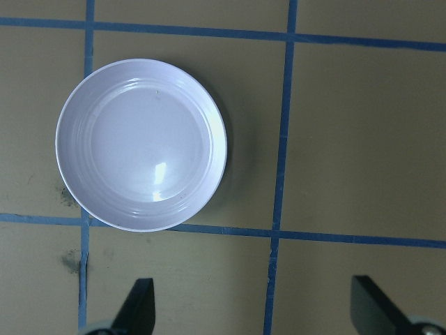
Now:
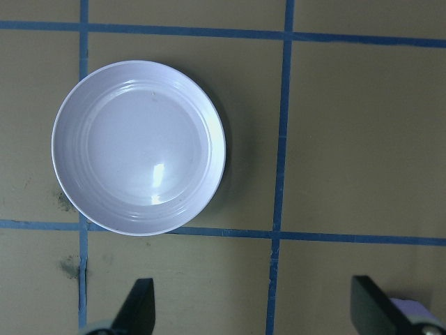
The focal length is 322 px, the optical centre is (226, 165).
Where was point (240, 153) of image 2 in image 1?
[241, 152]
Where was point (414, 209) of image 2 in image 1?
[413, 211]
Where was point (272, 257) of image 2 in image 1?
[272, 255]
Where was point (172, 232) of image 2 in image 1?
[172, 228]
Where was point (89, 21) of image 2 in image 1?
[95, 20]
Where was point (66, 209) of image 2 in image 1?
[68, 204]
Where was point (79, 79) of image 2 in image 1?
[84, 76]
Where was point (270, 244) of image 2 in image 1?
[270, 243]
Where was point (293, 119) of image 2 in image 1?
[294, 120]
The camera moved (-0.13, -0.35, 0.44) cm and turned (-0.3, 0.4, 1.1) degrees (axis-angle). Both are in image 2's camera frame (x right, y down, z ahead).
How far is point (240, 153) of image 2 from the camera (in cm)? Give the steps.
Match in image 1: (241, 152)
Lens distortion: small
With the camera's turn undone = (241, 152) rotated by (0.3, -0.4, -1.1) degrees = (238, 150)
Disparity in y = 150 - 153 = -3 px, too small to triangulate
Estimated depth ≈ 39.6 cm
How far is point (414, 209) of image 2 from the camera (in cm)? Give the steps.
Match in image 1: (413, 211)
Lens distortion: small
With the camera's turn undone = (413, 211) rotated by (0.3, -0.4, -1.1) degrees = (411, 206)
Disparity in x = 411 - 414 = -3 px, too small to triangulate
Estimated depth ≈ 40.0 cm
